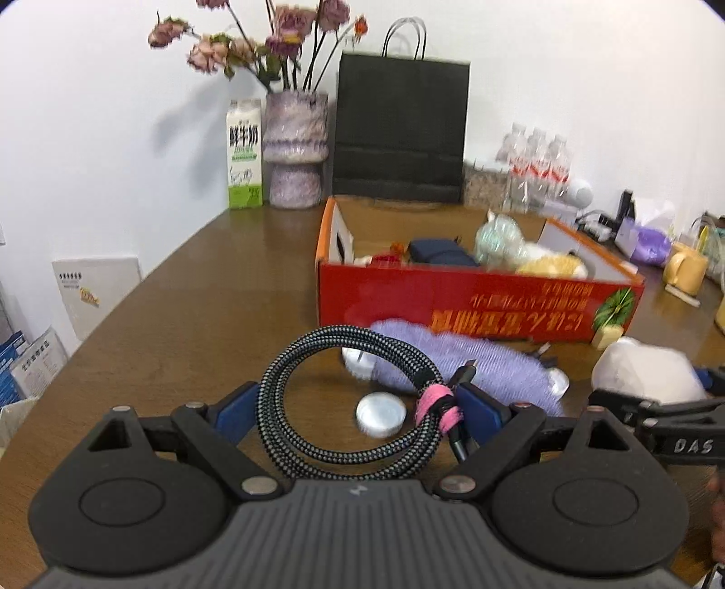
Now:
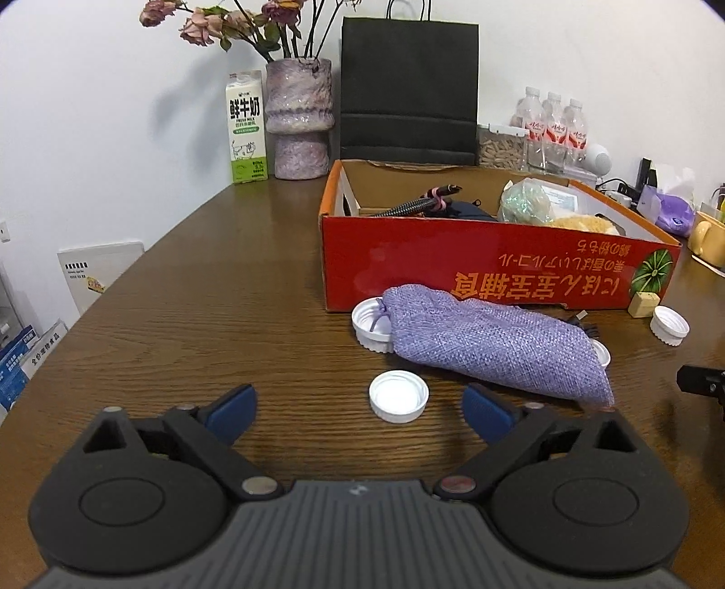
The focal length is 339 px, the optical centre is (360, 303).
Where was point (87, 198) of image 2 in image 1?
[85, 210]
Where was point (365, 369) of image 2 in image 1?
[352, 394]
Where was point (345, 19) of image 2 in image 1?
[344, 55]
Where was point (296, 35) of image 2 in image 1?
[296, 67]
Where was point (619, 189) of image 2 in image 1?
[600, 220]
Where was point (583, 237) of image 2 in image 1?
[548, 281]
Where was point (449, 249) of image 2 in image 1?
[427, 291]
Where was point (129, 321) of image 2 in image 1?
[140, 341]
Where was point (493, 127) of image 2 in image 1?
[478, 162]
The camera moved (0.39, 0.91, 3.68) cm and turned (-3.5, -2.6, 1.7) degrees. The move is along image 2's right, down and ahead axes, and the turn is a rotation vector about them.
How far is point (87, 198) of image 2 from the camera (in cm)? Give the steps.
Same point in image 1: (85, 210)
Lens distortion: too large to triangulate
Depth ≈ 72.4 cm
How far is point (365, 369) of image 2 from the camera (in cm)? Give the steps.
Same point in image 1: (352, 394)
Lens distortion: small
With the camera's turn undone = (352, 394) rotated by (3.5, 2.6, -1.7) degrees = (370, 372)
Shift in x = 370 - 365 = 5 px, too small to triangulate
Depth ≈ 19.6 cm
